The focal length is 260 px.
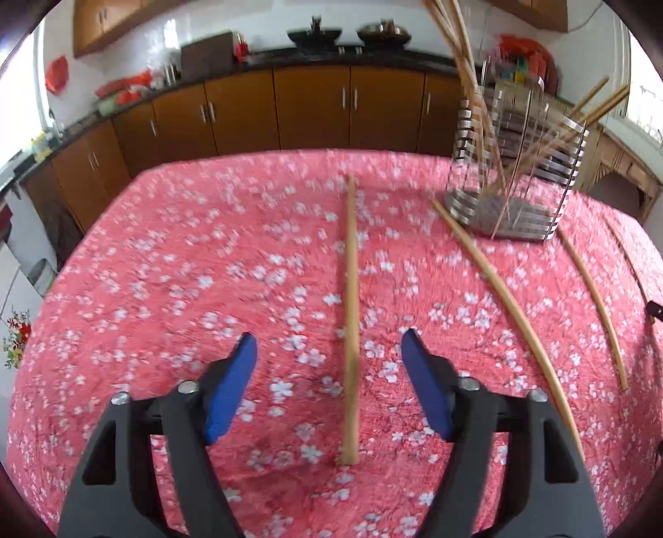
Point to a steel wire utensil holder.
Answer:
(517, 165)

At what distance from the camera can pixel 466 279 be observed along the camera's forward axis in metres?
0.17

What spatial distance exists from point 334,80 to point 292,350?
4.106ft

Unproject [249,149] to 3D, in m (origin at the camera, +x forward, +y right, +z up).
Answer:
(1.235, -0.442, 0.653)

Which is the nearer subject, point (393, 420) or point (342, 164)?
point (393, 420)

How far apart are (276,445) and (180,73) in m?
2.07

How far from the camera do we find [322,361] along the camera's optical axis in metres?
0.13

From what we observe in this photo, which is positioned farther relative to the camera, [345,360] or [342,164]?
[342,164]

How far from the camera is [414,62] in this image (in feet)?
2.90

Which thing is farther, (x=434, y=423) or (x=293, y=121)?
(x=293, y=121)

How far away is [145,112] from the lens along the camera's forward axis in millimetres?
968

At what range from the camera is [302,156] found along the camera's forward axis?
0.991ft

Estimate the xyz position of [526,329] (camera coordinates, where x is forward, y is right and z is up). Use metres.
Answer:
(0.130, 0.130, -0.040)

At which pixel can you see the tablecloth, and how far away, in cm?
(166, 269), 17.4 cm

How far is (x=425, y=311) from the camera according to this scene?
0.488 ft

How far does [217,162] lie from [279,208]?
0.16 meters

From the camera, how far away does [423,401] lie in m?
0.08

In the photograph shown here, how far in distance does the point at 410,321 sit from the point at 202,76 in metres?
1.47

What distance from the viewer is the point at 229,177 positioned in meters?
0.27
